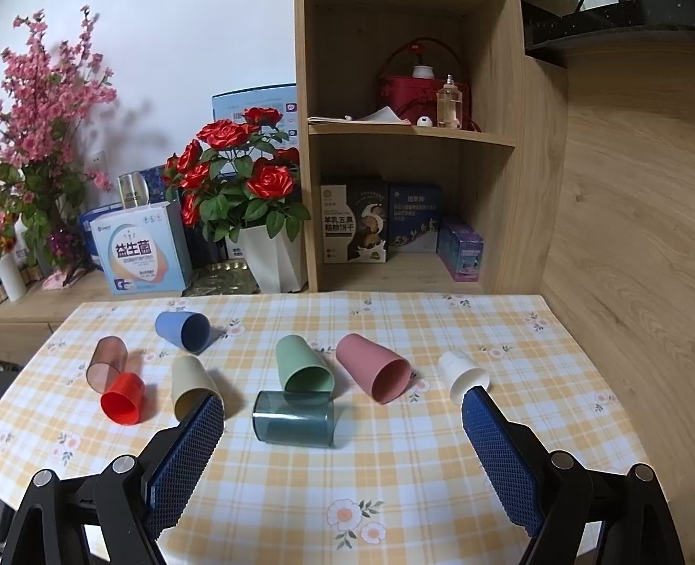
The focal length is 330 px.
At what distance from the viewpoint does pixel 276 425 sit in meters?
0.342

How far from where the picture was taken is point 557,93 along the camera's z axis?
0.485 meters

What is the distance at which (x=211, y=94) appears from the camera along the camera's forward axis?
0.807 metres

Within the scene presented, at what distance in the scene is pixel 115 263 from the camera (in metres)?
0.744

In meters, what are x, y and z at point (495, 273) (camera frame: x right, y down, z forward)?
(0.341, -0.025, 0.699)

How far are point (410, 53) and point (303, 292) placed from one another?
2.268 ft

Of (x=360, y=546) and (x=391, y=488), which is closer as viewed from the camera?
(x=360, y=546)

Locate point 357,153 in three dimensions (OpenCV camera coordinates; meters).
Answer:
(0.030, -0.371, 0.890)

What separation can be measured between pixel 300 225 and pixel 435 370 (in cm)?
35.6

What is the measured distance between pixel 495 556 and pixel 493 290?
1.918 feet

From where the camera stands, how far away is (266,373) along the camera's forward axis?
48.8 centimetres

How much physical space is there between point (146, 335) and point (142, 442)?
28.4cm

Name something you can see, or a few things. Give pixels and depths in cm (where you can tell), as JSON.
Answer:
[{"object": "green cup", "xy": [304, 365], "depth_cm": 40.4}, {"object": "beige cup", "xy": [193, 388]}, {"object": "dark teal cup", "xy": [294, 417], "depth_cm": 34.3}, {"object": "white cup", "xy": [463, 375], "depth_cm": 42.6}, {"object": "checked table", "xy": [398, 488], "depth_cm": 31.3}, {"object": "pink cup", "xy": [374, 367], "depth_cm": 40.9}]

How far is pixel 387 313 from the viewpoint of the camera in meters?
0.637

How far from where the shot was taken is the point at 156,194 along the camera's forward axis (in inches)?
30.51

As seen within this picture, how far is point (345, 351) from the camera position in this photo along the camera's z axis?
46.7 cm

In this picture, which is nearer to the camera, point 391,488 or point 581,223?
point 391,488

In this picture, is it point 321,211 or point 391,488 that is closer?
point 391,488
